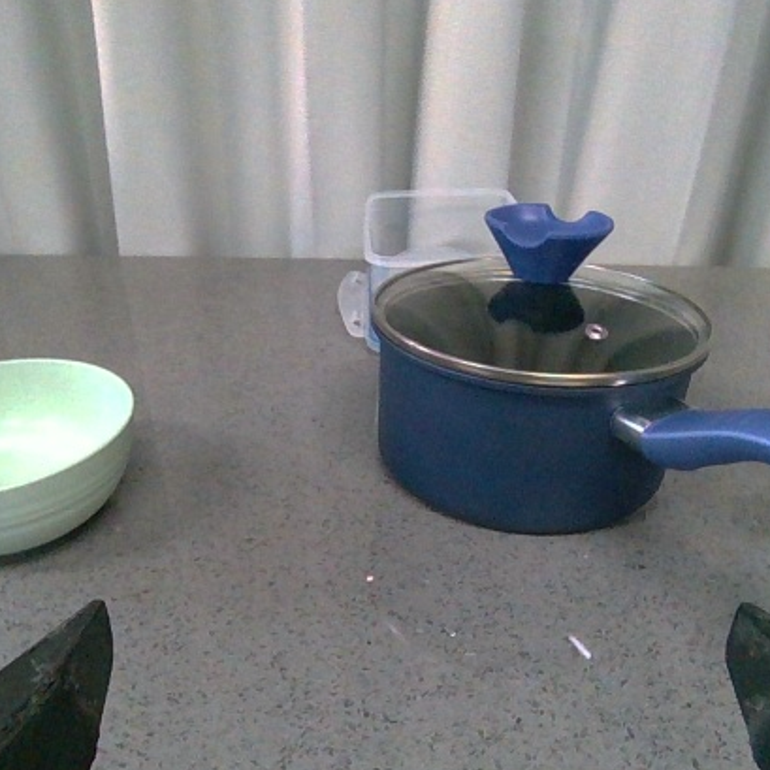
How far must the fingertips go to be at the pot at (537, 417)?
It's 9.7 inches.
